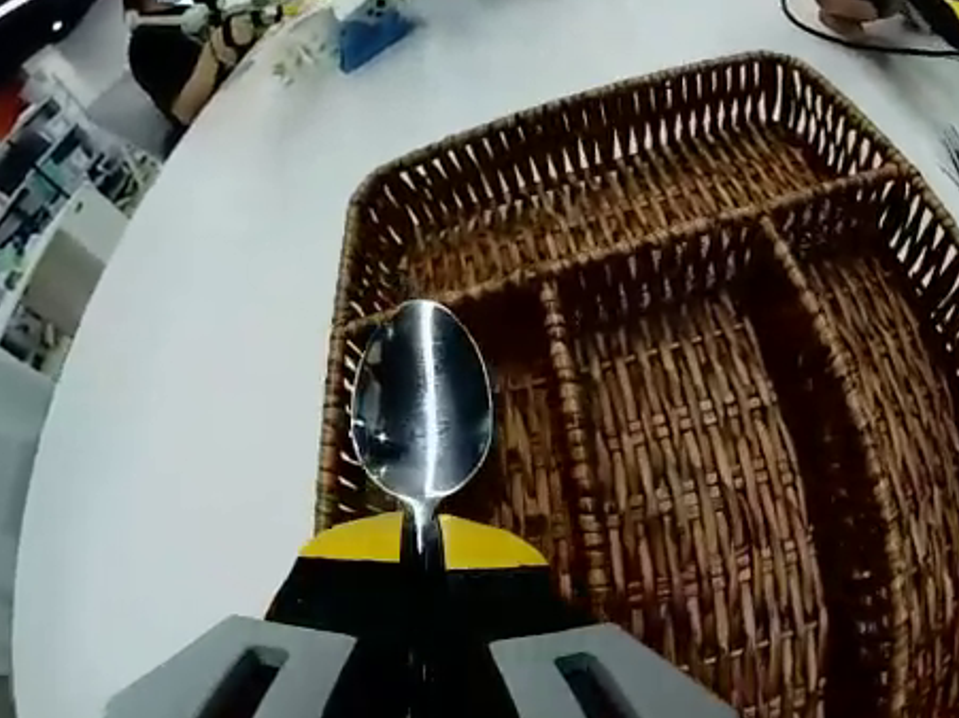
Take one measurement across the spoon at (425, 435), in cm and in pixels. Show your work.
True size ≈ 3.9 cm
Endpoints: (351, 435), (492, 435)
Size in the image = 492 − 351 = 141 px
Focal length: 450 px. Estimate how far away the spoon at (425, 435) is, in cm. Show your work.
Distance = focal length × true size ÷ size in the image = 450 × 3.9 ÷ 141 = 12.4 cm
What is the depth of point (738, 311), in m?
0.146
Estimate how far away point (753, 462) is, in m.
0.115
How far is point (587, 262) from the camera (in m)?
0.145
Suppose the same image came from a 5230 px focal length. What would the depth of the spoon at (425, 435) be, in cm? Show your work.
Distance = focal length × true size ÷ size in the image = 5230 × 3.9 ÷ 141 = 144.7 cm
